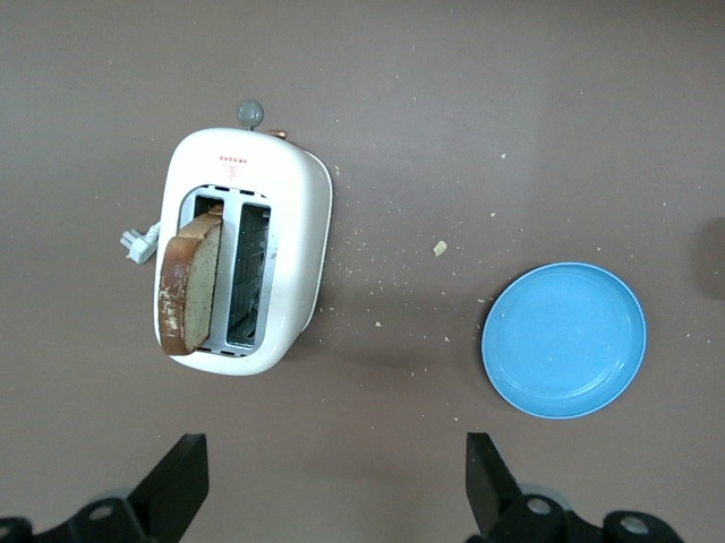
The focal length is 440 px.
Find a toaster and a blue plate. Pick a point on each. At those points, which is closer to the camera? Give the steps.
Toaster: pixel (267, 187), depth: about 37.1 cm
Blue plate: pixel (564, 333), depth: about 54.4 cm
Depths: 37.1 < 54.4
Answer: toaster
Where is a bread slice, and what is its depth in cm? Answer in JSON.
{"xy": [187, 279], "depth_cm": 31.7}
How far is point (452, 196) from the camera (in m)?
0.525
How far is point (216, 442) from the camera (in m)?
0.587
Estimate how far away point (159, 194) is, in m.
0.533
